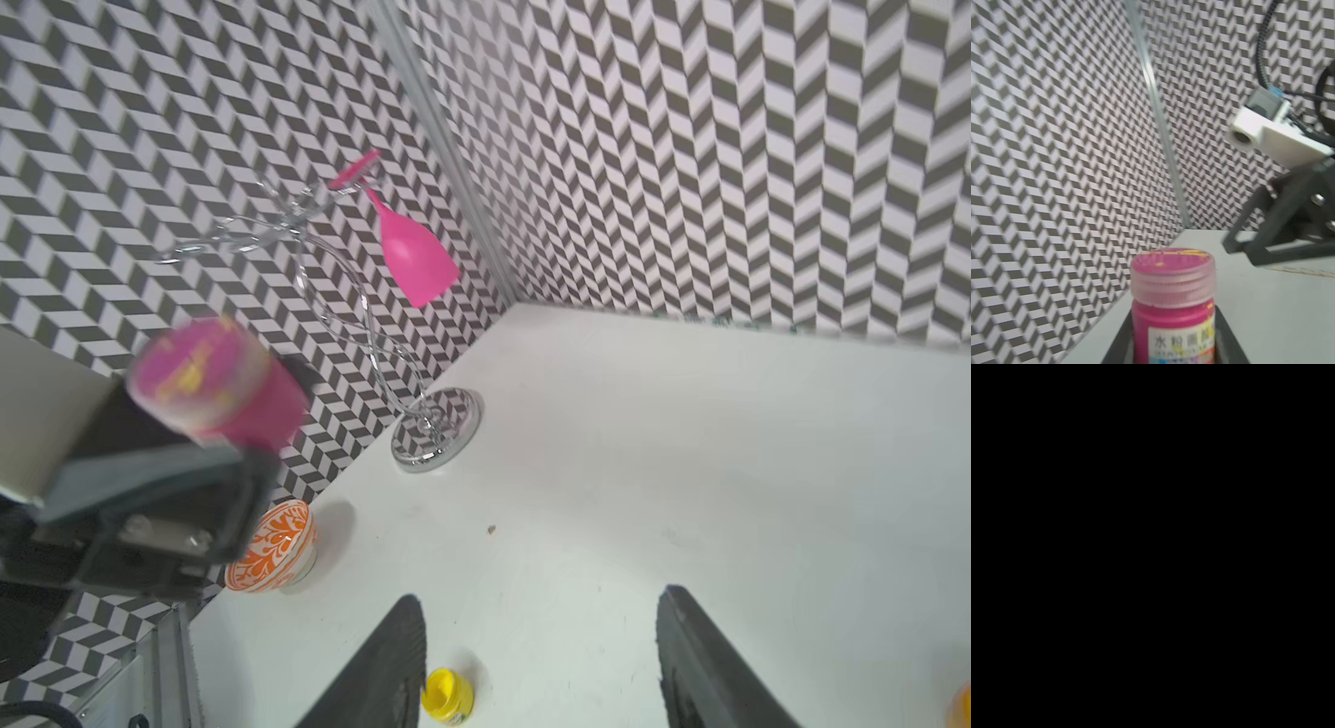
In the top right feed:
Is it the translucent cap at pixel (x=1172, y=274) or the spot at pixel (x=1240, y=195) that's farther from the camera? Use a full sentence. Of the translucent cap at pixel (x=1172, y=274) and the spot at pixel (x=1240, y=195), the one sitting further away is the spot at pixel (x=1240, y=195).
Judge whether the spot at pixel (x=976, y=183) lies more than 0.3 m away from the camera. Yes.
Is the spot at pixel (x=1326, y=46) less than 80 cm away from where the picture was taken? Yes.
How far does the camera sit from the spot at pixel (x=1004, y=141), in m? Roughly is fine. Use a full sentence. Looking through the camera, the spot at pixel (x=1004, y=141) is about 0.43 m away.
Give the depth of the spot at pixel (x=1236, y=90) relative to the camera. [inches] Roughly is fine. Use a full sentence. From the lens, the spot at pixel (x=1236, y=90) is about 25 in away.
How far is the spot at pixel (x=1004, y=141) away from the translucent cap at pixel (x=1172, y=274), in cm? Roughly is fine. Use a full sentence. Measured in 3D, the distance from the spot at pixel (x=1004, y=141) to the translucent cap at pixel (x=1172, y=274) is 49 cm.
